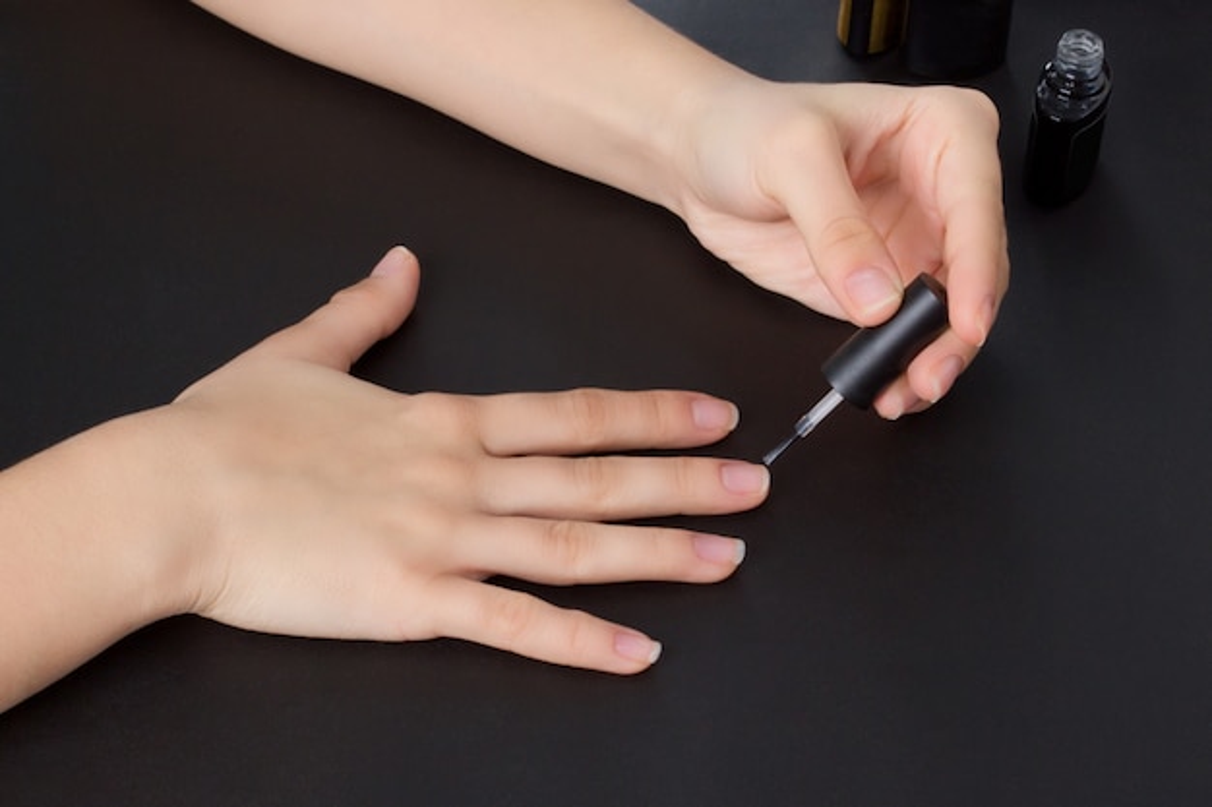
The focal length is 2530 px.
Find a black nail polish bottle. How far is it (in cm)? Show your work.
Position in the image: (1067, 120)
Edge pixels: (1050, 206), (1087, 31)
Size in the image = √((1087 - 1050)² + (206 - 31)²) = 179 px
Physical size ≈ 5.1 cm
Depth = focal length · physical size / size in the image = 2530 · 5.1 / 179 = 72.1 cm
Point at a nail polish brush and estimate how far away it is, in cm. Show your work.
Position in the image: (876, 357)
Edge pixels: (765, 463), (943, 289)
Size in the image = √((943 - 765)² + (463 - 289)²) = 249 px
Physical size ≈ 6.5 cm
Depth = focal length · physical size / size in the image = 2530 · 6.5 / 249 = 66.0 cm
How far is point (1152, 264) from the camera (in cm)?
71.9
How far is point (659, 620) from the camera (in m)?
0.646
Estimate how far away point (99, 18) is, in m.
0.802
